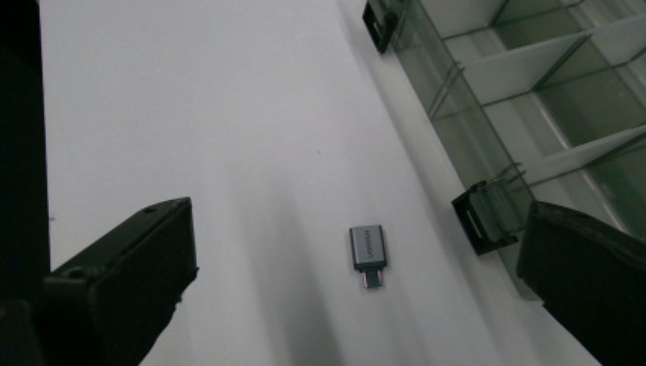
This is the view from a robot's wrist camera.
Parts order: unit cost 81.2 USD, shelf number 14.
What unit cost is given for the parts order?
81.2 USD
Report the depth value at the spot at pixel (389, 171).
I'd say 7 in.
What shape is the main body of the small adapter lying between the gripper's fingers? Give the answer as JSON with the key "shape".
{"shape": "rectangular"}
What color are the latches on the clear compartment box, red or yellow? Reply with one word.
Black
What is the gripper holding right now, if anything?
Nothing, it's empty
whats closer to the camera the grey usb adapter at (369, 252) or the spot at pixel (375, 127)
Closer: the grey usb adapter at (369, 252)
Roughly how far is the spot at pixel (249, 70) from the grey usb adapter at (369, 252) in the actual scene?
They're about 5 in apart.
